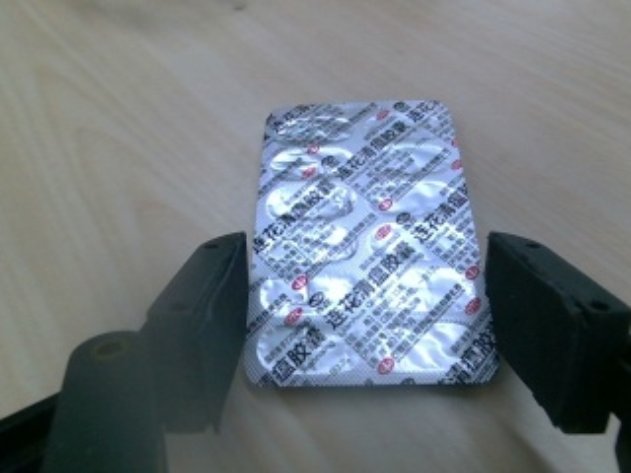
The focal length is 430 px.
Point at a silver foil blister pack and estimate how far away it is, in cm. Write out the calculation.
Location: (367, 306)
Opposite edges: (253, 244), (476, 241)
Size in pixels = √((476 - 253)² + (244 - 241)²) = 223 px
True size ≈ 5.1 cm
Distance = focal length · true size / size in pixels = 430 · 5.1 / 223 = 9.8 cm
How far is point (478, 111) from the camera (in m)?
0.144
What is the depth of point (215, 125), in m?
0.148
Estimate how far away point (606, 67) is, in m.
0.150
